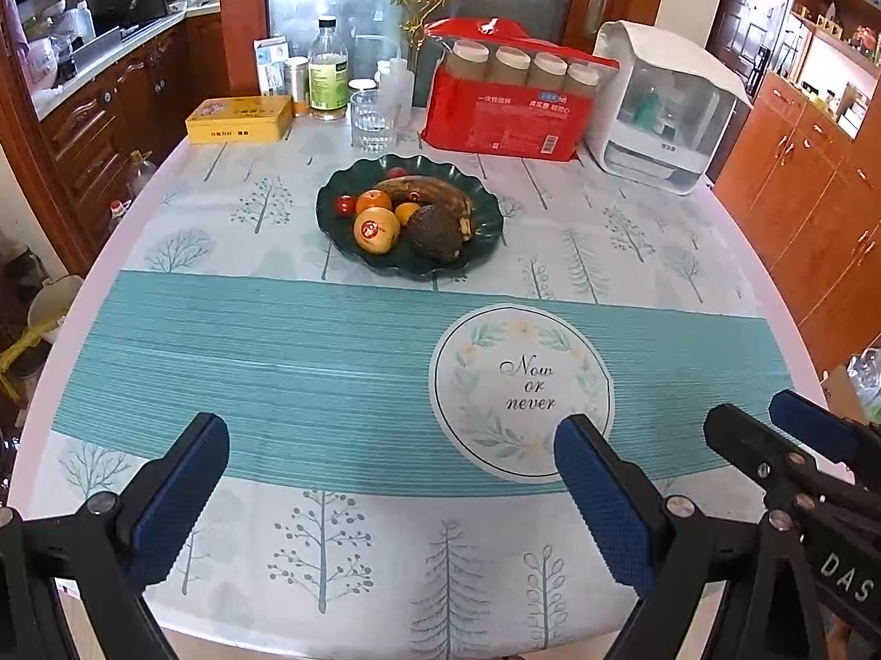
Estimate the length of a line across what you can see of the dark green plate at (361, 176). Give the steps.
Actual span ~ 24.3 cm
Opposite edges: (318, 195), (501, 233)
Span in pixels = sqrt((501 - 318)**2 + (233 - 195)**2) = 187 px
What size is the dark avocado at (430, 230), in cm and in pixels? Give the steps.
Actual span ~ 6.6 cm
Opposite edges: (408, 220), (461, 244)
Span in pixels = sqrt((461 - 408)**2 + (244 - 220)**2) = 58 px
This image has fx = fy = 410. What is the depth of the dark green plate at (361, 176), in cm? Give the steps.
Distance from the camera = focal length * actual span / span in pixels = 410 * 24.3 / 187 = 53.3 cm
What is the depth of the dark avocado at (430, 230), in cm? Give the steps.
Distance from the camera = focal length * actual span / span in pixels = 410 * 6.6 / 58 = 46.7 cm
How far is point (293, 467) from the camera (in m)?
0.33
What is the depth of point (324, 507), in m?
0.31
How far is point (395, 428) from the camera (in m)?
0.36
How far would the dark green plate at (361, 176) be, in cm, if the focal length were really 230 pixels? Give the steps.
Distance from the camera = focal length * actual span / span in pixels = 230 * 24.3 / 187 = 29.9 cm
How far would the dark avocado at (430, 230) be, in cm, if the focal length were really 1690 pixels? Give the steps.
Distance from the camera = focal length * actual span / span in pixels = 1690 * 6.6 / 58 = 192.3 cm
